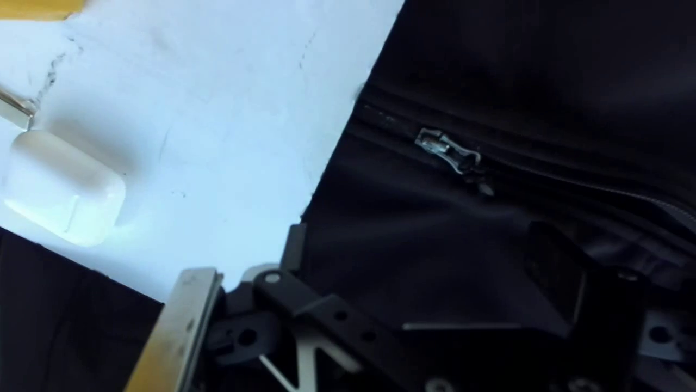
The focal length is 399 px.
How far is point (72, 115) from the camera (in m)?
0.18
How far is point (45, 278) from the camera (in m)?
0.21
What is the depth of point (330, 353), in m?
0.09
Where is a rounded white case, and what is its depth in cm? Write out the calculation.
Location: (65, 187)
Edge pixels: (38, 225), (81, 151)
Apparent size = sqrt((81 - 38)^2 + (225 - 151)^2) = 86 px
Physical size: about 3.9 cm
Distance from the camera = focal length * physical size / apparent size = 399 * 3.9 / 86 = 18.1 cm
